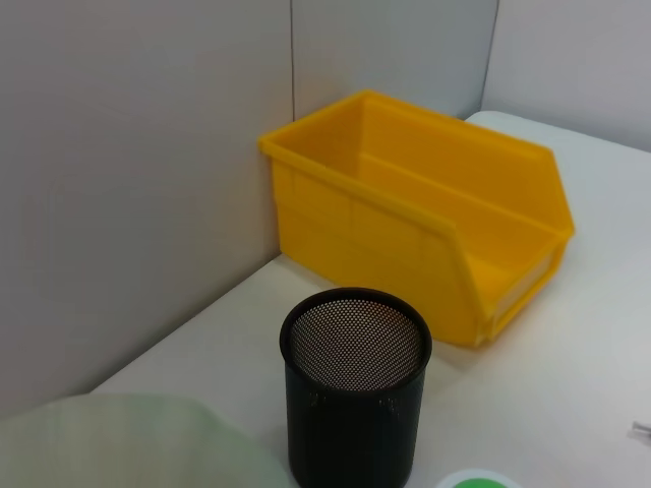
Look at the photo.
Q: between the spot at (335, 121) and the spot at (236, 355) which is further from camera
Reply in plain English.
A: Seen from the camera, of the spot at (335, 121) and the spot at (236, 355) the further one is the spot at (335, 121).
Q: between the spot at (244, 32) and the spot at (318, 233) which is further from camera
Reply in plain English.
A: Seen from the camera, of the spot at (244, 32) and the spot at (318, 233) the further one is the spot at (318, 233).
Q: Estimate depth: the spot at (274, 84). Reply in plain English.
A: The spot at (274, 84) appears at a camera distance of 19.1 inches.
